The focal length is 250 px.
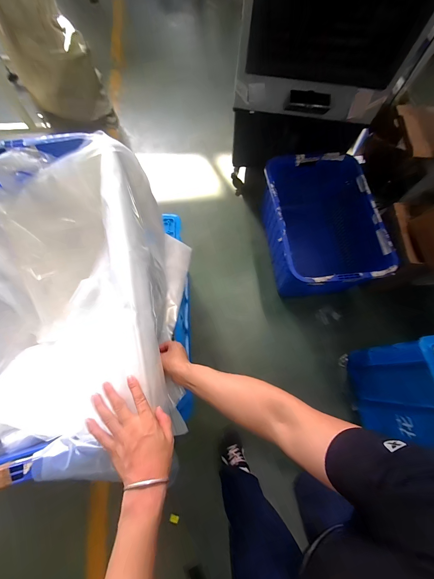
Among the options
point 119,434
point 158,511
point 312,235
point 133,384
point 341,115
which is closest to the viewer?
point 158,511

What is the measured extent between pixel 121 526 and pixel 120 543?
15 millimetres

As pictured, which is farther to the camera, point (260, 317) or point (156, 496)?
point (260, 317)

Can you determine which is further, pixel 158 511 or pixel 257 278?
pixel 257 278

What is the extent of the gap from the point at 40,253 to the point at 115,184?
0.301 m

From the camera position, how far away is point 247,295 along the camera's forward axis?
4.994ft

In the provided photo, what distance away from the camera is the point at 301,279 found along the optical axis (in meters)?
1.074

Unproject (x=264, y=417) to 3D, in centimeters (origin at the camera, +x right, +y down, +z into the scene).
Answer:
(7.4, 19.9, 38.3)

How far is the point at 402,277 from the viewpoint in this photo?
1.230m

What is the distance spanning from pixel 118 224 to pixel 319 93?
121.5 cm

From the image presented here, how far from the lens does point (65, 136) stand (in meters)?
0.621

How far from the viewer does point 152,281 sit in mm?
572

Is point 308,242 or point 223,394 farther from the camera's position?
point 308,242

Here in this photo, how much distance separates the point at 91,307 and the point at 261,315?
1063mm

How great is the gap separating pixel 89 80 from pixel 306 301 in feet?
6.683

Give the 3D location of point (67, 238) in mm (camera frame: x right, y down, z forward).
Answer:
(-404, -139, 668)

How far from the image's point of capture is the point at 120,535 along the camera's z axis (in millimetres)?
304

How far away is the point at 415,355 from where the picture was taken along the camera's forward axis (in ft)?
2.976

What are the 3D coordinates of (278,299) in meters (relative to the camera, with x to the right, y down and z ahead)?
(0.360, 0.058, 1.436)

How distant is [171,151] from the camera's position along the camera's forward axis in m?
1.807

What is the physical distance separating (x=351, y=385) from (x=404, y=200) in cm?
100.4

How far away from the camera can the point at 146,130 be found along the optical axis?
1.848 metres

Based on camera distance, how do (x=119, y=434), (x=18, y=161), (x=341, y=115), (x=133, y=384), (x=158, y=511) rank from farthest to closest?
(x=341, y=115), (x=18, y=161), (x=133, y=384), (x=119, y=434), (x=158, y=511)
